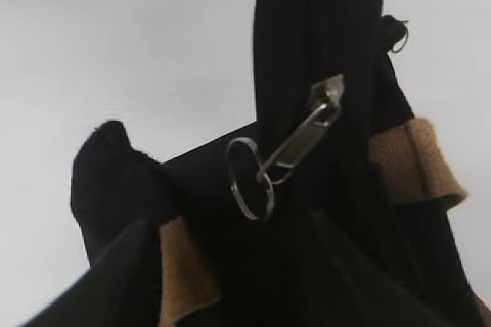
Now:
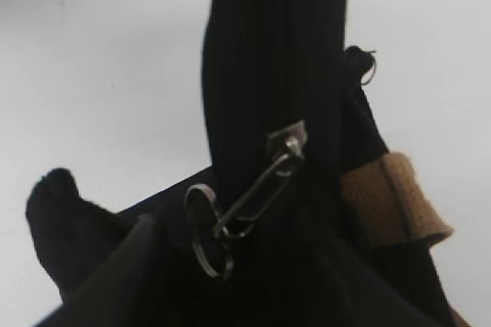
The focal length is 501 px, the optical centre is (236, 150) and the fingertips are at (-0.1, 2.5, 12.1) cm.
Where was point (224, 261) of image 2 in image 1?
[266, 203]
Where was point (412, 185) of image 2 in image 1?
[433, 148]
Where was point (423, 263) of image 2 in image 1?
[441, 224]
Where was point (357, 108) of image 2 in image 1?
[388, 72]
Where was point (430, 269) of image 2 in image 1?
[446, 231]
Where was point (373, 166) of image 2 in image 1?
[399, 129]
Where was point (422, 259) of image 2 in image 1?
[440, 220]
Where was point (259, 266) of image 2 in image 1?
[291, 212]
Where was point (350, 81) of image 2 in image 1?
[383, 47]
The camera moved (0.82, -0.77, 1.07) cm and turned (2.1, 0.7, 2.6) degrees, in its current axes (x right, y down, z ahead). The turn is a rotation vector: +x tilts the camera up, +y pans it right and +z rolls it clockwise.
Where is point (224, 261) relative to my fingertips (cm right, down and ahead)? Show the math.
Match in image 1: (266, 203)
Lens distortion: small
Without the rotation = (266, 203) rotated by (-2.1, -0.7, -2.6) degrees = (263, 220)
Parallax in y = 220 - 261 = -41 px
Pixels from centre = 220 - 150 = 70 px
Depth = (focal length * move down - pixels from centre * move ahead) / parallax = (501 * (-0.77) - 70 * 1.07) / (-41) = (-385.77 - 74.9) / (-41) = -460.67 / (-41) = 11.2 cm
Right of the camera = (x - centre x) * depth / focal length = (224 - 236) * 11.2 / 501 = -0.3 cm
Down from the camera = (y - centre y) * depth / focal length = (261 - 150) * 11.2 / 501 = 2.5 cm
Offset = (right, down, depth) - fingertips = (-0.3, 2.5, 11.2) - (-0.1, 2.5, 12.1) = (-0.2, 0.0, -0.9) cm
Between the fingers? yes
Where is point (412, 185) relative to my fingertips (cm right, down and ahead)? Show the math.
Match in image 1: (433, 148)
Lens distortion: small
Without the rotation = (433, 148) rotated by (-2.1, -0.7, -2.6) degrees = (426, 158)
Parallax in y = 158 - 185 = -27 px
Pixels from centre = 158 - 150 = 8 px
Depth = (focal length * move down - pixels from centre * move ahead) / parallax = (501 * (-0.77) - 8 * 1.07) / (-27) = (-385.77 - 8.56) / (-27) = -394.33 / (-27) = 14.6 cm
Right of the camera = (x - centre x) * depth / focal length = (412 - 236) * 14.6 / 501 = 5.1 cm
Down from the camera = (y - centre y) * depth / focal length = (185 - 150) * 14.6 / 501 = 1.0 cm
Offset = (right, down, depth) - fingertips = (5.1, 1.0, 14.6) - (-0.1, 2.5, 12.1) = (5.2, -1.5, 2.5) cm
Between the fingers? no
